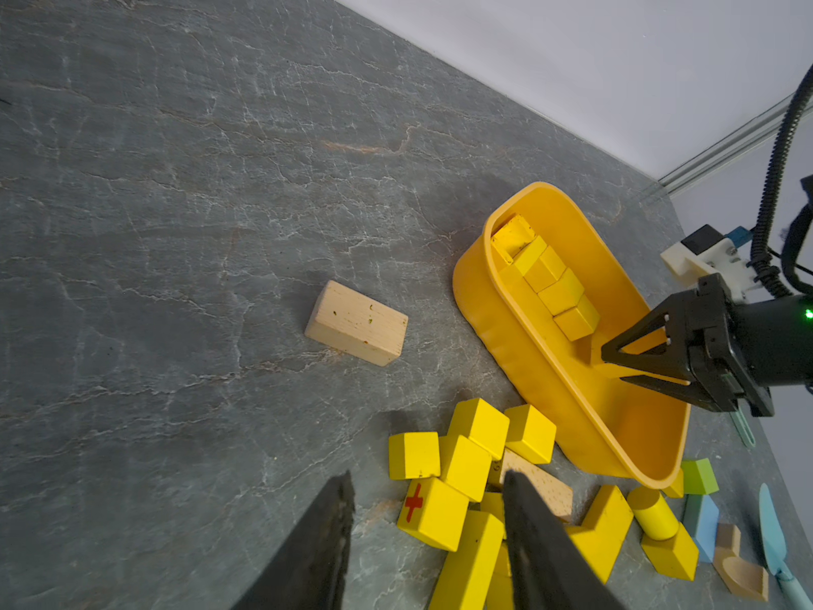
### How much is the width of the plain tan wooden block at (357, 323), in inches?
1.5 inches

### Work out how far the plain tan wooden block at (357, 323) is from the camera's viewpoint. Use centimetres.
21.9 centimetres

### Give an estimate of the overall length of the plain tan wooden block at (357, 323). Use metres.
0.062 metres

